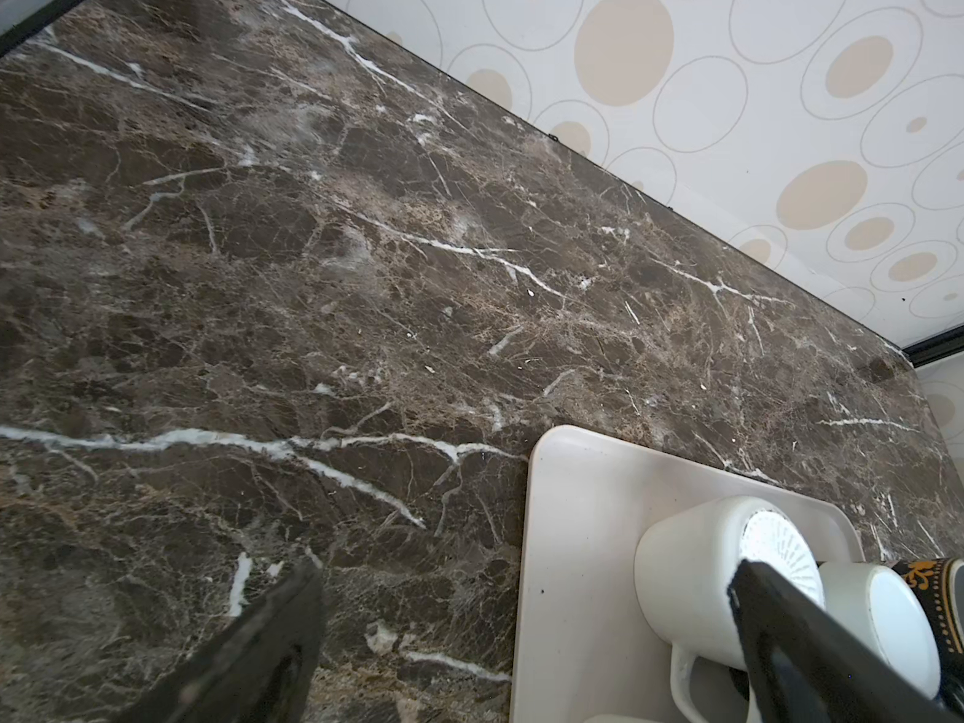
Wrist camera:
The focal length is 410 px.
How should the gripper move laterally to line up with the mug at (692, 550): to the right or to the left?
right
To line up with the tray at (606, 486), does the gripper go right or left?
right
